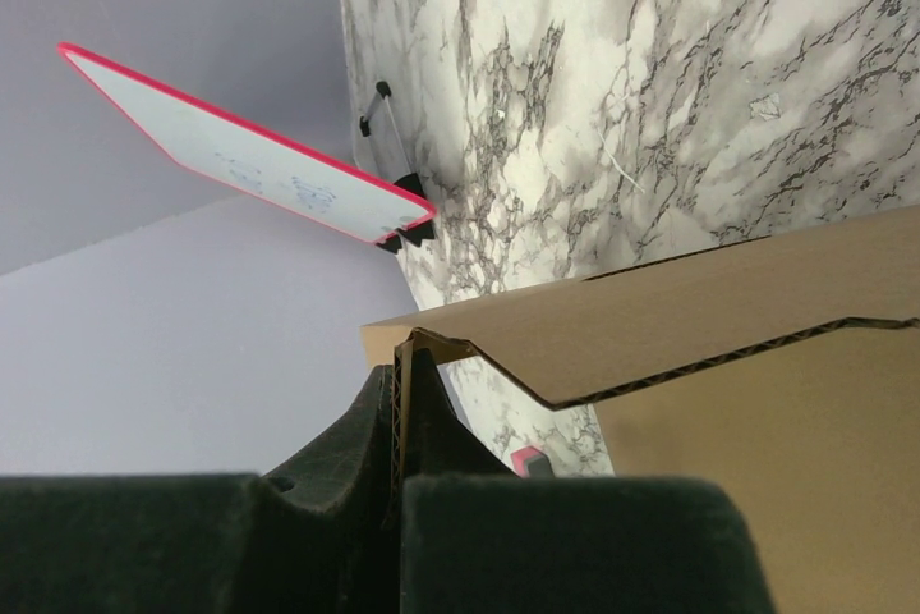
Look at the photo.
Query: how much to nudge the hand left or right for the box at (797, 376)
I need it in mm. No need to be exact.
Result: The lateral shift required before the jaws line up with the box at (797, 376) is 138 millimeters right.
Query: Looking down the gripper's axis, how far ahead of the tips is the box at (797, 376) (mm)? No need to be exact.
Result: Counting only the direction the gripper points, the box at (797, 376) is ahead of the jaw tips by 27 millimeters.
